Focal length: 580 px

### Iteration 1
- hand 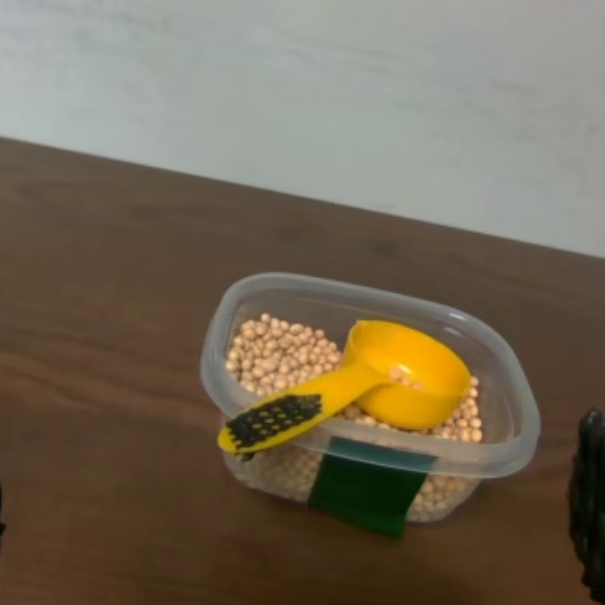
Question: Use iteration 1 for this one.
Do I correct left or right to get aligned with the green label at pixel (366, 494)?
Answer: Right, that's it.


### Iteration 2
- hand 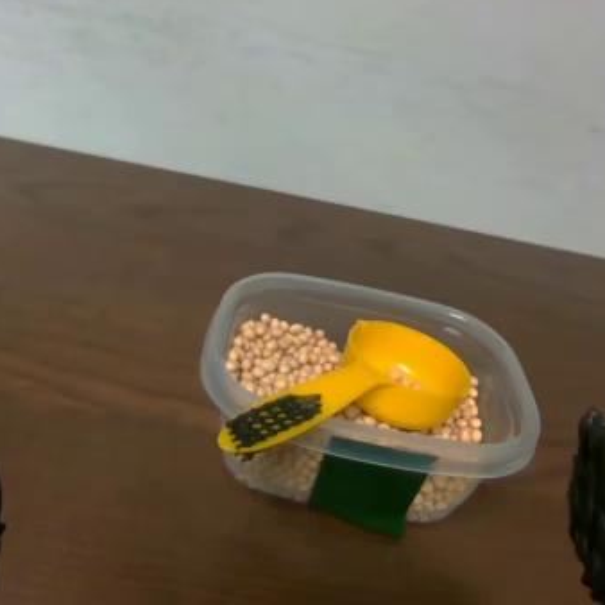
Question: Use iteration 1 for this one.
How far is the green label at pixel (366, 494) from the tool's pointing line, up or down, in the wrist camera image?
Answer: Around 5.1 inches down, I think.

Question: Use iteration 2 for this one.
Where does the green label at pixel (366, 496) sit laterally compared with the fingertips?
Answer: Maybe 1.7 inches right.

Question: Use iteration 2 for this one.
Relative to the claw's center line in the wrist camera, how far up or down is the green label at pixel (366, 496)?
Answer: It's 5.2 inches down.

